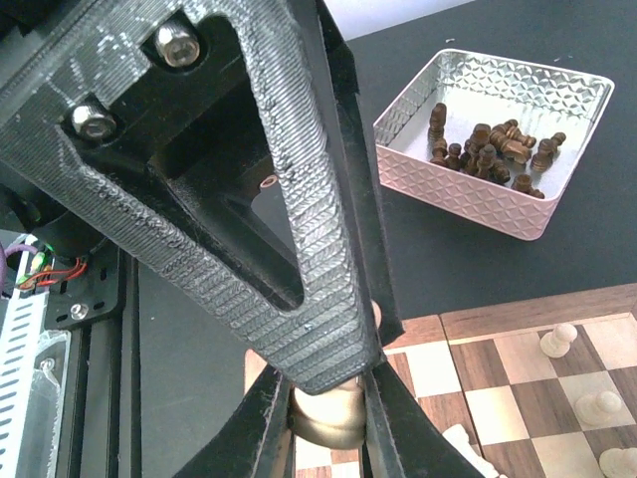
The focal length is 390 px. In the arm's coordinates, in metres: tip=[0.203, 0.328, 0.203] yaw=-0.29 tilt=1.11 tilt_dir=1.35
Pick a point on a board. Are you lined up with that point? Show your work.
Board: at (492, 382)
Going straight down, the gripper lands at: (325, 375)
Offset right in the image ≈ 0.084 m
Offset up in the image ≈ 0.047 m
Image right, in the arm's axes = (cos(yaw), sin(yaw)) = (cos(-0.29), sin(-0.29)) = (0.958, -0.286)
Image up, in the arm's axes = (-sin(yaw), cos(yaw)) = (0.286, 0.958)
Move = offset right × image right + offset up × image up = 0.084 × (0.958, -0.286) + 0.047 × (0.286, 0.958) = (0.094, 0.021) m
Target = tip + move = (0.203, 0.328) + (0.094, 0.021) = (0.297, 0.349) m
Length of the move = √(0.094² + 0.021²) = 0.096 m
Lined up (within 0.02 m)? 0.096 ≥ 0.02, so no
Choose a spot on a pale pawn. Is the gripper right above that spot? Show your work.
Pale pawn: at (613, 460)
Going straight down, the gripper lands at: (325, 375)
Offset right in the image ≈ 0.137 m
Offset up in the image ≈ 0.003 m
Image right, in the arm's axes = (cos(yaw), sin(yaw)) = (cos(-0.29), sin(-0.29)) = (0.958, -0.286)
Image up, in the arm's axes = (-sin(yaw), cos(yaw)) = (0.286, 0.958)
Move = offset right × image right + offset up × image up = 0.137 × (0.958, -0.286) + 0.003 × (0.286, 0.958) = (0.132, -0.036) m
Target = tip + move = (0.203, 0.328) + (0.132, -0.036) = (0.335, 0.292) m
Length of the move = √(0.132² + (-0.036)²) = 0.137 m
Lined up (within 0.02 m)? 0.137 ≥ 0.02, so no
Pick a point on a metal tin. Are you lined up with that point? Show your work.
Metal tin: at (483, 89)
Going straight down, the gripper lands at: (325, 375)
Offset right in the image ≈ 0.158 m
Offset up in the image ≈ 0.371 m
Image right, in the arm's axes = (cos(yaw), sin(yaw)) = (cos(-0.29), sin(-0.29)) = (0.958, -0.286)
Image up, in the arm's axes = (-sin(yaw), cos(yaw)) = (0.286, 0.958)
Move = offset right × image right + offset up × image up = 0.158 × (0.958, -0.286) + 0.371 × (0.286, 0.958) = (0.257, 0.310) m
Target = tip + move = (0.203, 0.328) + (0.257, 0.310) = (0.460, 0.638) m
Length of the move = √(0.257² + 0.310²) = 0.403 m
Lined up (within 0.02 m)? 0.403 ≥ 0.02, so no
